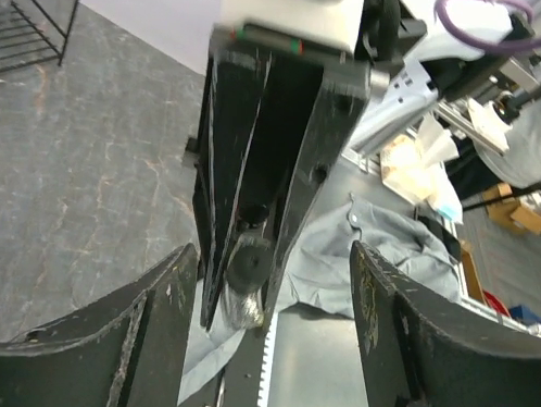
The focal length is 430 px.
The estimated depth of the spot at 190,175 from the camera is 25.5 inches.
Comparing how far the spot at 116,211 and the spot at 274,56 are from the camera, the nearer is the spot at 274,56.
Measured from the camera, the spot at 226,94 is 6.7 inches away.
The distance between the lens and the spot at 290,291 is 23.7 inches.
